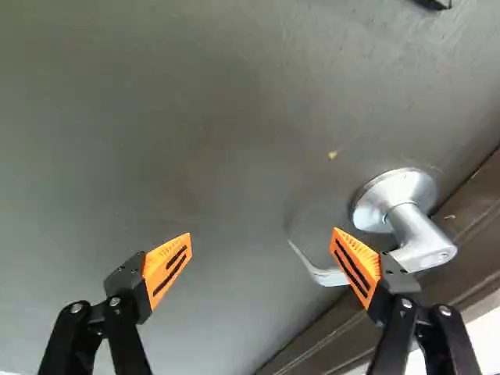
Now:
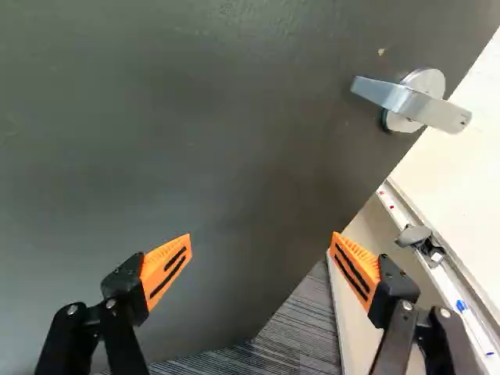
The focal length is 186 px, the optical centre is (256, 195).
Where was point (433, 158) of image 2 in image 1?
hidden
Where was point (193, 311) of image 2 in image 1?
hidden
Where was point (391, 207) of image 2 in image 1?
hidden
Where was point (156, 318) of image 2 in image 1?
hidden
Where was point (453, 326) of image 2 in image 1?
on the gripper
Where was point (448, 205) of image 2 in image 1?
hidden
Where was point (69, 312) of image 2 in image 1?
on the gripper
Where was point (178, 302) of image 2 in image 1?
hidden
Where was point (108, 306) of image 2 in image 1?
on the gripper
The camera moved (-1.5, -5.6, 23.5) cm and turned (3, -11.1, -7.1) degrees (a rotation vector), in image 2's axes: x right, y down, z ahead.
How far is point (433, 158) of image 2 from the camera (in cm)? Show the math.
In image 1: hidden, so can't triangulate
Estimated depth ≈ 71.8 cm
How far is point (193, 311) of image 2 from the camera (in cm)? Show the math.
In image 1: hidden, so can't triangulate
Estimated depth ≈ 47.0 cm
